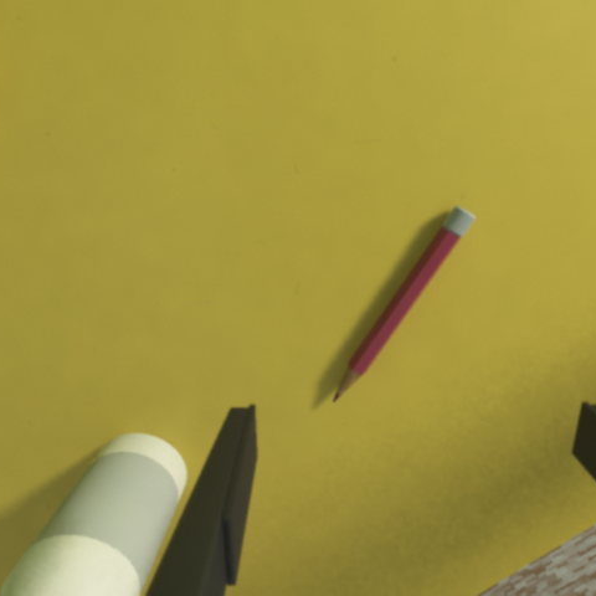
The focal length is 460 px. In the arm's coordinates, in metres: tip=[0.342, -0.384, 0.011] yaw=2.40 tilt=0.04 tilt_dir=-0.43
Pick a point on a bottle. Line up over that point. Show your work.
Bottle: at (106, 524)
Spot straight below the gripper: (382, 316)
Error right in the image: about -0.112 m
Error up in the image: about -0.070 m
Image right, in the arm's axes = (cos(yaw), sin(yaw)) = (cos(2.40), sin(2.40)) = (-0.737, 0.675)
Image up, in the arm's axes = (-sin(yaw), cos(yaw)) = (-0.675, -0.737)
Move = error right * image right + error up * image up = -0.112 * (-0.737, 0.675) + (-0.070) * (-0.675, -0.737) = (0.130, -0.024) m
Target = tip + move = (0.342, -0.384) + (0.130, -0.024) = (0.472, -0.408) m
Distance to move = sqrt(0.130^2 + (-0.024)^2) = 0.132 m
Lined up before moving (within 0.02 m)? 0.132 >= 0.02, so no
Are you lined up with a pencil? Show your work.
Pencil: at (406, 296)
Spot straight below the gripper: (382, 316)
Error right in the image: about 0.010 m
Error up in the image: about 0.011 m
Image right, in the arm's axes = (cos(yaw), sin(yaw)) = (cos(2.40), sin(2.40)) = (-0.737, 0.675)
Image up, in the arm's axes = (-sin(yaw), cos(yaw)) = (-0.675, -0.737)
Move = error right * image right + error up * image up = 0.010 * (-0.737, 0.675) + 0.011 * (-0.675, -0.737) = (-0.015, -0.001) m
Target = tip + move = (0.342, -0.384) + (-0.015, -0.001) = (0.327, -0.385) m
Distance to move = sqrt((-0.015)^2 + (-0.001)^2) = 0.015 m
Lined up (within 0.02 m)? 0.015 < 0.02, so yes
